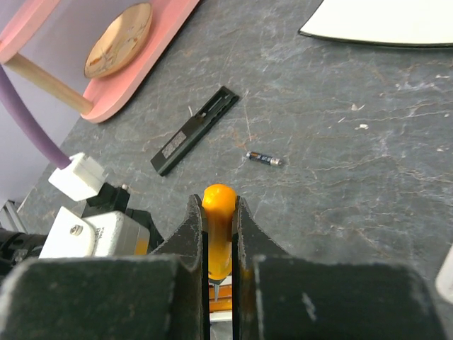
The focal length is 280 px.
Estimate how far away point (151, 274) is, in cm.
3.4
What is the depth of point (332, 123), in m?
0.282
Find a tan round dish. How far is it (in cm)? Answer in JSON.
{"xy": [119, 39], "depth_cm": 60.1}
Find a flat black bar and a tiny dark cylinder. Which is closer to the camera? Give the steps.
Flat black bar: pixel (195, 130), depth ≈ 37.2 cm
Tiny dark cylinder: pixel (263, 159), depth ≈ 29.8 cm
Depths: 29.8 < 37.2
Answer: tiny dark cylinder
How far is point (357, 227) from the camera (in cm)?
22.8
